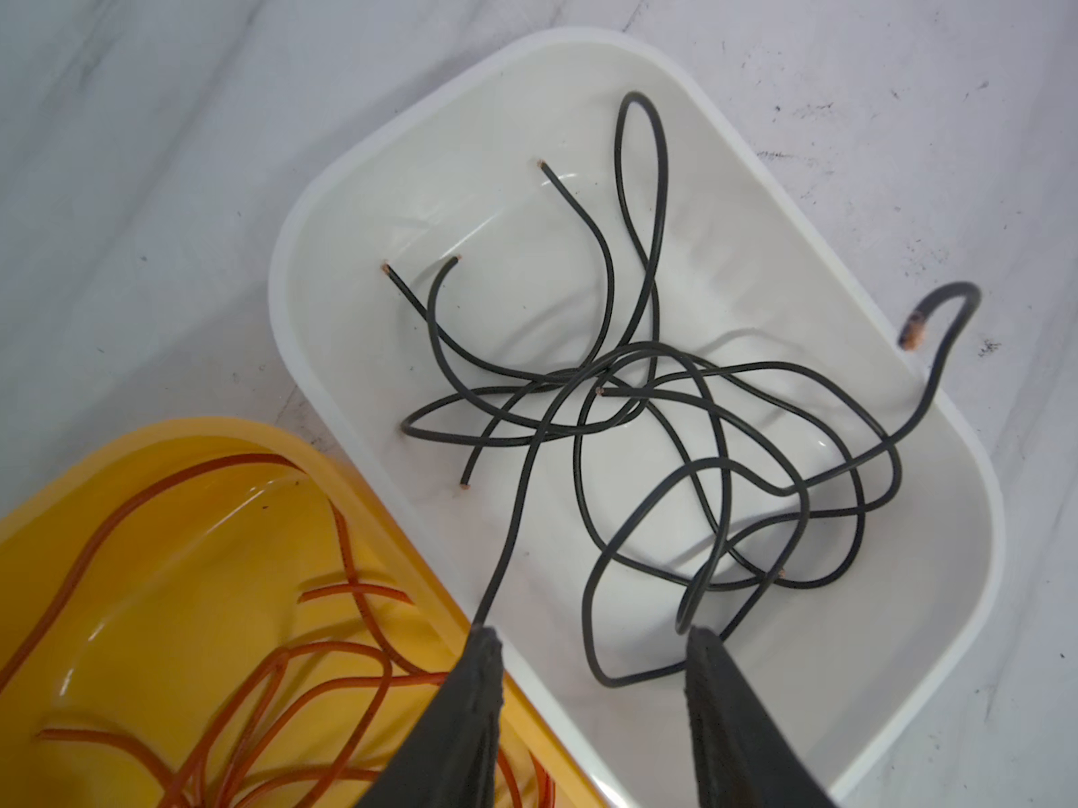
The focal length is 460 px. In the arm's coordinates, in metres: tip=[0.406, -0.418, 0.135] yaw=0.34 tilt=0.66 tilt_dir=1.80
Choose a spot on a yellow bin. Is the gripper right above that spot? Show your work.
Yellow bin: pixel (182, 610)
Spot straight below the gripper: (573, 573)
Error right in the picture ≈ -0.154 m
Error up in the picture ≈ -0.010 m
Picture right, in the arm's axes = (cos(yaw), sin(yaw)) = (cos(0.34), sin(0.34)) = (0.943, 0.333)
Picture up, in the arm's axes = (-sin(yaw), cos(yaw)) = (-0.333, 0.943)
Move = error right * picture right + error up * picture up = -0.154 * (0.943, 0.333) + (-0.010) * (-0.333, 0.943) = (-0.142, -0.061) m
Goal = tip + move = (0.406, -0.418) + (-0.142, -0.061) = (0.264, -0.479) m
Distance to move = sqrt((-0.142)^2 + (-0.061)^2) = 0.155 m
Lined up (within 0.02 m)? 0.155 >= 0.02, so no
